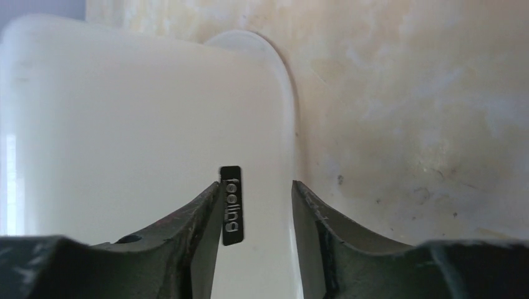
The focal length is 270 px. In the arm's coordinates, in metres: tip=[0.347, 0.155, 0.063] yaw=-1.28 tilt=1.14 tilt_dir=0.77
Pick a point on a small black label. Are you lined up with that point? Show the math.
Small black label: pixel (230, 171)
Going straight down, the gripper lands at: (308, 185)
Error right in the image ≈ -0.017 m
Error up in the image ≈ 0.009 m
Image right, in the arm's axes = (cos(yaw), sin(yaw)) = (cos(-1.28), sin(-1.28)) = (0.287, -0.958)
Image up, in the arm's axes = (-sin(yaw), cos(yaw)) = (0.958, 0.287)
Move = error right · image right + error up · image up = -0.017 · (0.287, -0.958) + 0.009 · (0.958, 0.287) = (0.004, 0.019) m
New position = tip + move = (0.347, 0.155) + (0.004, 0.019) = (0.351, 0.174) m
Distance to move = √(0.004² + 0.019²) = 0.019 m
Lined up (within 0.02 m)? 0.019 < 0.02, so yes
